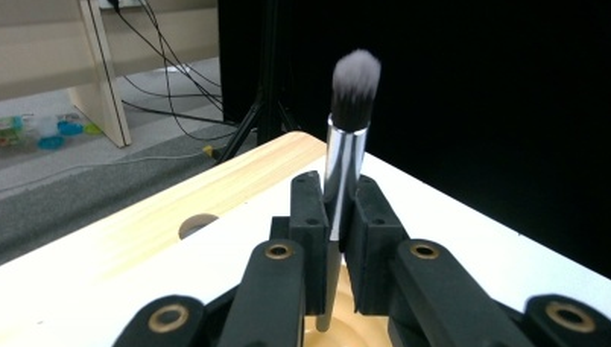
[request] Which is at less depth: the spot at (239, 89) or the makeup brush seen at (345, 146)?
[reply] Closer: the makeup brush seen at (345, 146)
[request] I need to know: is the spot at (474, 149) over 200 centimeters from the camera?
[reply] No.
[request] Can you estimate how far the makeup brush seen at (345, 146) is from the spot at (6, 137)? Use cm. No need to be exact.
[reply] ~192 centimeters
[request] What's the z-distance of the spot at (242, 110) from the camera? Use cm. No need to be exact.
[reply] I'd say 149 centimeters.
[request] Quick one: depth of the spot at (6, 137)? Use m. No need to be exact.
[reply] I'd estimate 1.45 meters.
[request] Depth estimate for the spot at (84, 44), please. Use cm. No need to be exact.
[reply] Roughly 125 centimeters.
